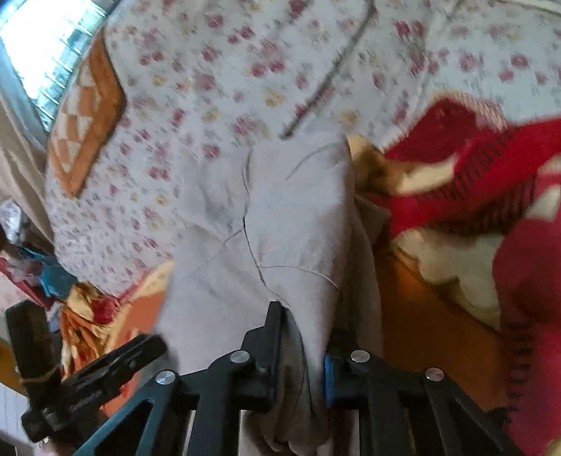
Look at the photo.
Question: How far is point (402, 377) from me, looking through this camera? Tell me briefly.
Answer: 63 mm, roughly.

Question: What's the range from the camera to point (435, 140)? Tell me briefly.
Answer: 185 mm or so.

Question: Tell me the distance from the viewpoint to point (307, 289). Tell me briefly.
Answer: 116 mm, roughly.

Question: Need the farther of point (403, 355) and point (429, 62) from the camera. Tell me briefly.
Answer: I think point (429, 62).

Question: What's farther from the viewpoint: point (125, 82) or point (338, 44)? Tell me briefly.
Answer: It would be point (125, 82).

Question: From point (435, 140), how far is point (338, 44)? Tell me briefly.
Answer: roughly 165 mm

